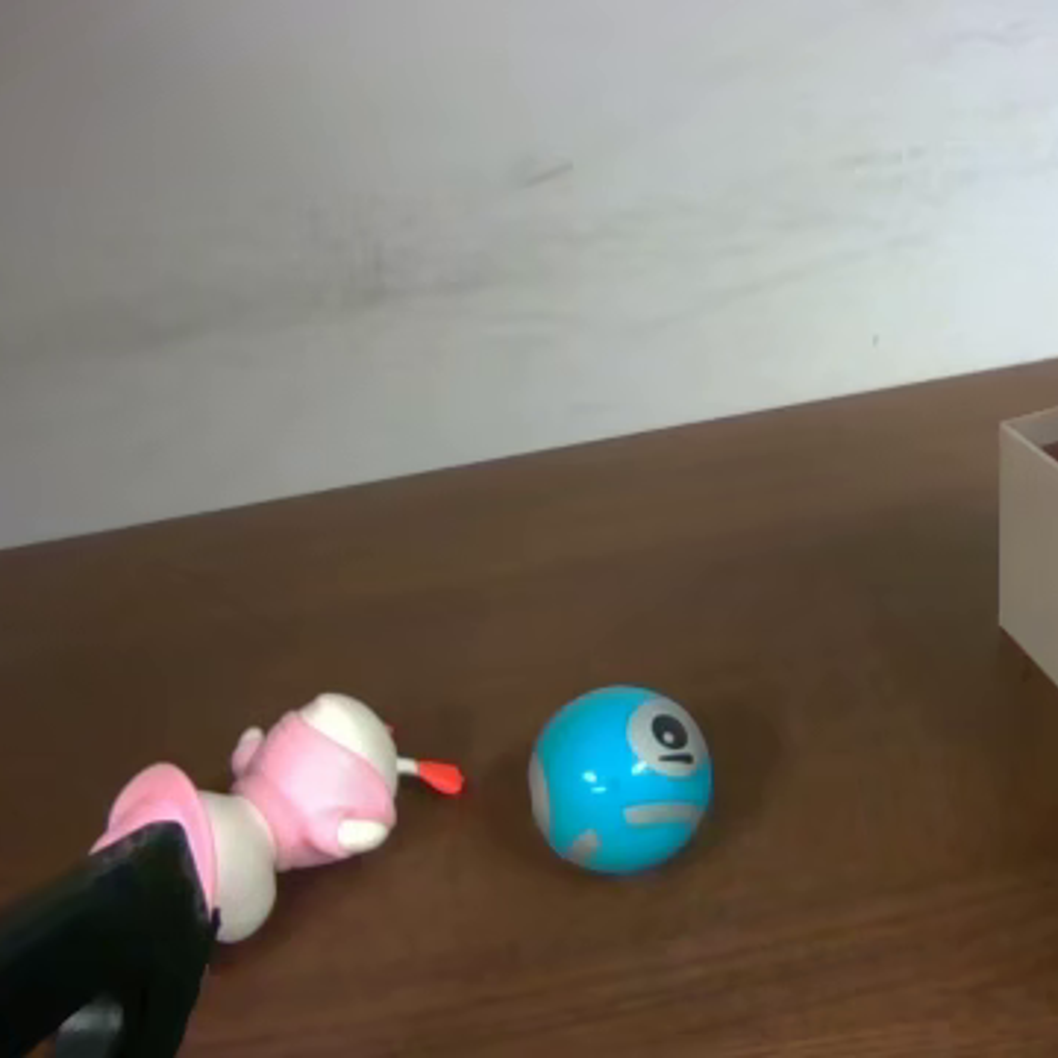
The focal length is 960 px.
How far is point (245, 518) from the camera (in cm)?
62.4
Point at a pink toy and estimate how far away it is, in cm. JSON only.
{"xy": [304, 812], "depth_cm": 32.0}
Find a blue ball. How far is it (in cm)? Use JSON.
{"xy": [618, 762], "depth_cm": 28.8}
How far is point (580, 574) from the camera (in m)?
0.491
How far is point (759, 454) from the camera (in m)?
0.574
